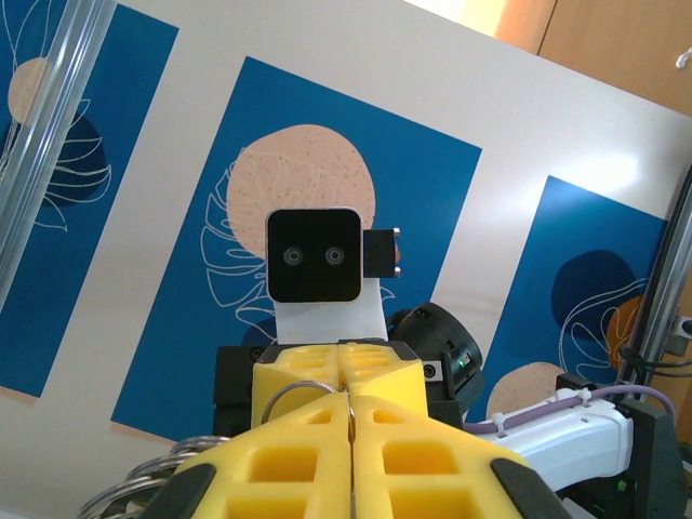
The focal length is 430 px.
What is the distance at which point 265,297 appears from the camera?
68.3 cm

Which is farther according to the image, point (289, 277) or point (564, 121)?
point (564, 121)

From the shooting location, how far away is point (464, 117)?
71.1 centimetres

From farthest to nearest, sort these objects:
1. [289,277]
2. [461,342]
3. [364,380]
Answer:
[461,342]
[289,277]
[364,380]

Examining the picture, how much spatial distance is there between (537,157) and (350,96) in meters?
0.334

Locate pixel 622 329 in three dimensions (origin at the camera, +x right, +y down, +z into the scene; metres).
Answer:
(0.479, 0.122, 0.732)

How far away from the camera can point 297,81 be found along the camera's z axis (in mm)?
687

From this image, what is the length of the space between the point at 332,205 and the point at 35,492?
640 millimetres

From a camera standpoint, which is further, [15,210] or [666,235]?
[666,235]

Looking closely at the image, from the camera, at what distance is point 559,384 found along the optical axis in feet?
1.336

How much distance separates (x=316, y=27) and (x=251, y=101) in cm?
16.2

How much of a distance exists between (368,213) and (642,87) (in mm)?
704

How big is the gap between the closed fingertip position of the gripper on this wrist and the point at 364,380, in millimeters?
10

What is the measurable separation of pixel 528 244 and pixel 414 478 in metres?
0.724

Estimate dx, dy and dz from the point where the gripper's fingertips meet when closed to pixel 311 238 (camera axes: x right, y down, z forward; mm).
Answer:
(-17, -44, 92)

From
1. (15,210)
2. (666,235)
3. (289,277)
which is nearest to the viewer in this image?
(289,277)

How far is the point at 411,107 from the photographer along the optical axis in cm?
70.3

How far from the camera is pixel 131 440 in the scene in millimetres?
664

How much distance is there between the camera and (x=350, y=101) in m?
0.695

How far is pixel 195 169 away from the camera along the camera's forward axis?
0.673m

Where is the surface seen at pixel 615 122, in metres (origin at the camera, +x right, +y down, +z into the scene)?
(0.470, -0.238, 0.736)

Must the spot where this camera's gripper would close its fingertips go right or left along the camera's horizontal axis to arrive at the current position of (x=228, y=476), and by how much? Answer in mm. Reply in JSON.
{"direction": "left", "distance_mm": 19}

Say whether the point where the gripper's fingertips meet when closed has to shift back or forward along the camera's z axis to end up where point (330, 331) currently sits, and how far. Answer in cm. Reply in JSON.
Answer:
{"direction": "forward", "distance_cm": 9.6}

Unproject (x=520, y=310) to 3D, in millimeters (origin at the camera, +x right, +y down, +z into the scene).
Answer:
(294, 88, 717)

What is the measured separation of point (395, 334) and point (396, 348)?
0.375ft

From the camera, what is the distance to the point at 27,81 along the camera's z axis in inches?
23.47

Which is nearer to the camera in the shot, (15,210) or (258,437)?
(258,437)
